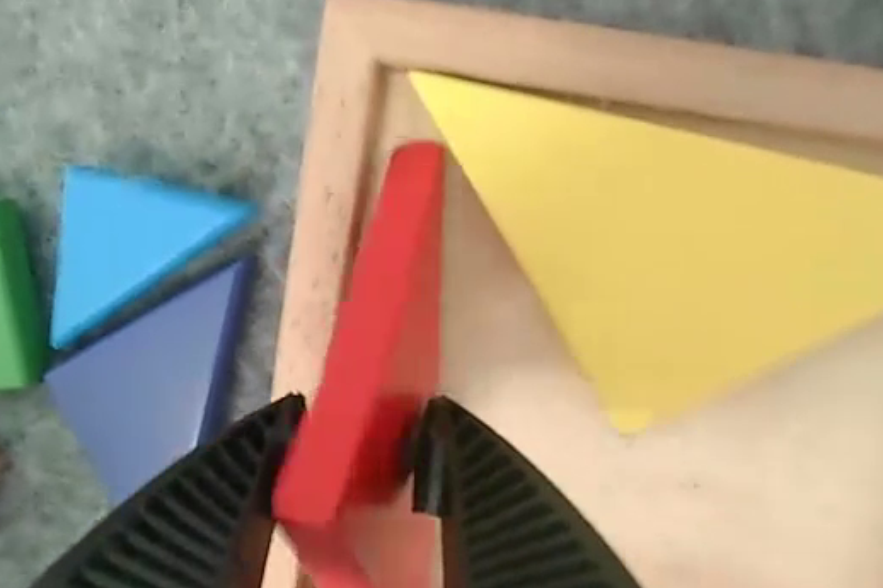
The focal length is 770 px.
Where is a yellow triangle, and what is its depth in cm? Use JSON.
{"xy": [691, 259], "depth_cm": 11.7}
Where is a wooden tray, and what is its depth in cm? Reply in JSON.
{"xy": [749, 510], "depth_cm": 13.2}
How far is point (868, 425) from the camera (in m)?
0.126
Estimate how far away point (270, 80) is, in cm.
13.5
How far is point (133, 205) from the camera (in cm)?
13.4
